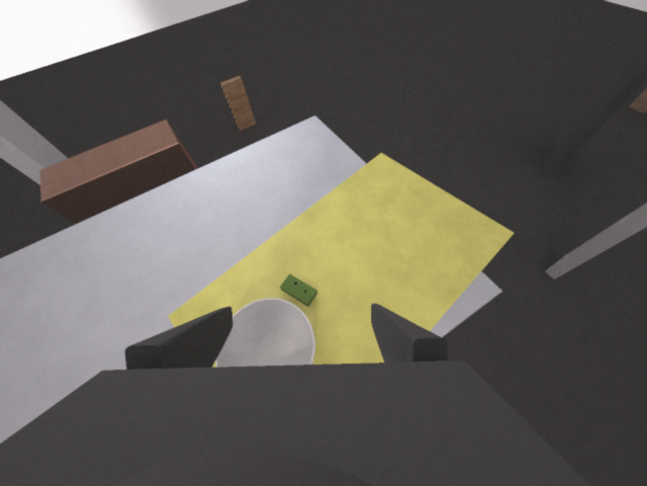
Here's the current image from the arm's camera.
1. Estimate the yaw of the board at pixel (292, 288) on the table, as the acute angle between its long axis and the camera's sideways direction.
About 33°
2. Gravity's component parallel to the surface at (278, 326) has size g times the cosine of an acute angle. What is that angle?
About 52°
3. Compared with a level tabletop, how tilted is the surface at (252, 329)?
About 48°
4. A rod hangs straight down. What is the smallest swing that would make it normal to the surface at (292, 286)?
About 2°
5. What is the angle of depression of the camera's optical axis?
About 59°
